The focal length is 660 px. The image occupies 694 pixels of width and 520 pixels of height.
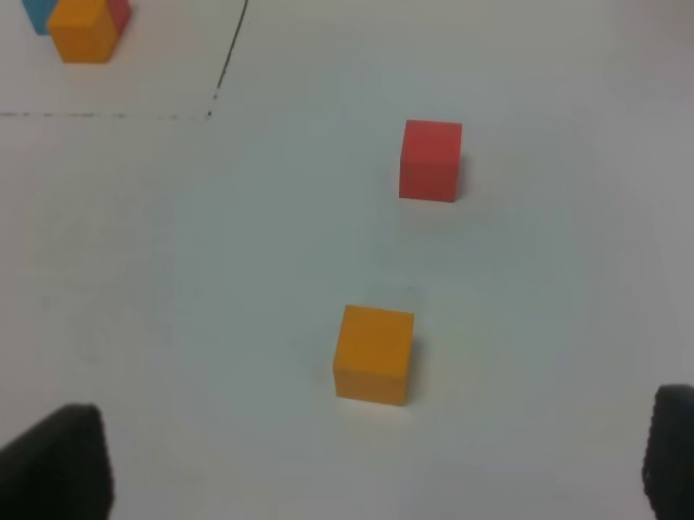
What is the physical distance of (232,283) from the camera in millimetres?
428

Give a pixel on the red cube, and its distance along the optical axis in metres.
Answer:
(431, 161), 0.446 metres

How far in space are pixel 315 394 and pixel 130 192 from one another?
0.209 m

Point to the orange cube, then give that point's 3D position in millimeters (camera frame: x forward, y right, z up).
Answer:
(374,353), at (356, 14, -50)

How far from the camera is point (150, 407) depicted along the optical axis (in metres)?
0.374

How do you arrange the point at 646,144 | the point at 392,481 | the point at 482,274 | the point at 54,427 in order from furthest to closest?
the point at 646,144
the point at 482,274
the point at 392,481
the point at 54,427

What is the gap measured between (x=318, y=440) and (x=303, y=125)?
0.262 meters

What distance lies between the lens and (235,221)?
461mm

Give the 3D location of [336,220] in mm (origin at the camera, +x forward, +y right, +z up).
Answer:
(463, -9, 29)

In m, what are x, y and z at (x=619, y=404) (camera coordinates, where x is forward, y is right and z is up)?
(0.380, 0.154, -0.082)

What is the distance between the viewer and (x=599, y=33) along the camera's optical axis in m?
0.607

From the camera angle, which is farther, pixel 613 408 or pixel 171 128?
pixel 171 128

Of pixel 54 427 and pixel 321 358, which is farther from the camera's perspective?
pixel 321 358

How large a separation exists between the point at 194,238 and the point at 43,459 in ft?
1.185

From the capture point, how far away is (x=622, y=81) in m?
0.563

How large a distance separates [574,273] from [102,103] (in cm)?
38.3

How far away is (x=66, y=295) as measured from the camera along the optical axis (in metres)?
0.419

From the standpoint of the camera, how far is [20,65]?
1.837 ft

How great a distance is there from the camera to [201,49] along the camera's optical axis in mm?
580
